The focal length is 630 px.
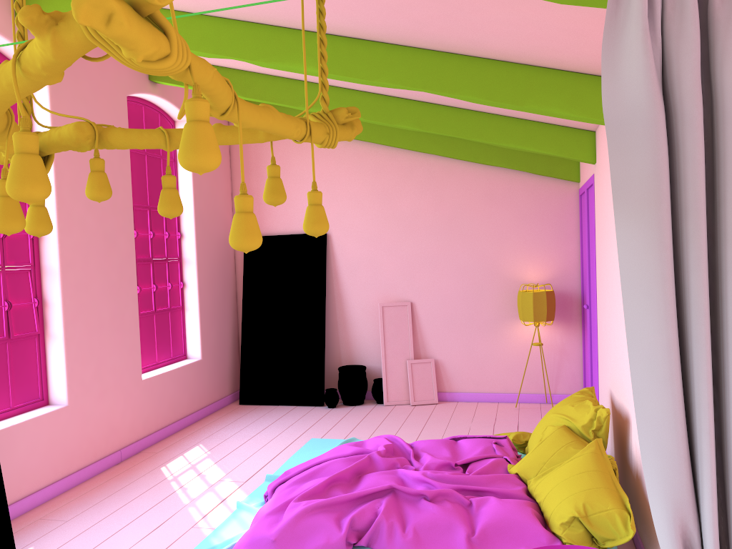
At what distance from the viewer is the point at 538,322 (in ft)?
24.2

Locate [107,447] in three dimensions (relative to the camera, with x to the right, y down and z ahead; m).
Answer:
(-2.43, 1.55, 5.95)

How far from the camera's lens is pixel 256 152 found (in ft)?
27.9

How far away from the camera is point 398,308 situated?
8052 mm

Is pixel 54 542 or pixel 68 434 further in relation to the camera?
pixel 68 434

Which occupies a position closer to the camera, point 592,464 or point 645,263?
point 645,263

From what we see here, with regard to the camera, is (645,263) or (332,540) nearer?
(645,263)

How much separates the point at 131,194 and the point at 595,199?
4526mm

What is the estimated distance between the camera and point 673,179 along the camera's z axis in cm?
187

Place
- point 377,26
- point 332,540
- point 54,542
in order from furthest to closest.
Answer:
point 54,542, point 377,26, point 332,540

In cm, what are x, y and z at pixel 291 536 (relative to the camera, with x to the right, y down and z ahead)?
(-44, 149, 370)

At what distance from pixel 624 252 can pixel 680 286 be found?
0.61 ft

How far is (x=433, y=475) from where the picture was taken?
4.13m

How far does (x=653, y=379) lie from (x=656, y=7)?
1.09 metres

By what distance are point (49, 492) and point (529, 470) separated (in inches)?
151

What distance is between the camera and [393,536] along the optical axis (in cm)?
363

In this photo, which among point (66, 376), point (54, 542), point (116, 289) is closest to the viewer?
point (54, 542)

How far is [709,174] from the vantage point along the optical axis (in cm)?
188

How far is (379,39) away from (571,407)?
290 centimetres

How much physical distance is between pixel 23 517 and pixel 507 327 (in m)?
5.42

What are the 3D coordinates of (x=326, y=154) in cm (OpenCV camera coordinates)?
(-52, -167, 826)

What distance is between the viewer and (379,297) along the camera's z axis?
8199 millimetres

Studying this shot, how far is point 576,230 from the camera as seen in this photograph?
7562mm
